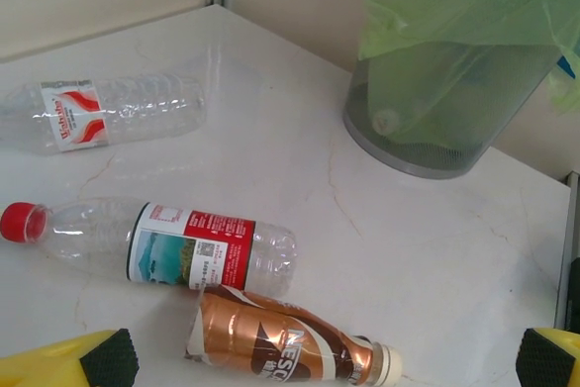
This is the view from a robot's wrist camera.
- If the red-capped bottle near (169, 245) were slid sideways to the nearer side edge of the photo, which edge would it reach, right or left?
= left
- Would pulling the brown crushed bottle near (288, 338) toward the red-capped bottle near (169, 245) mean dragging it to the right in the image?
= no
- Cropping away the lower part of the picture bit by bit, which of the red-capped bottle near (169, 245) or the brown crushed bottle near (288, 338) is the last to remain?
= the red-capped bottle
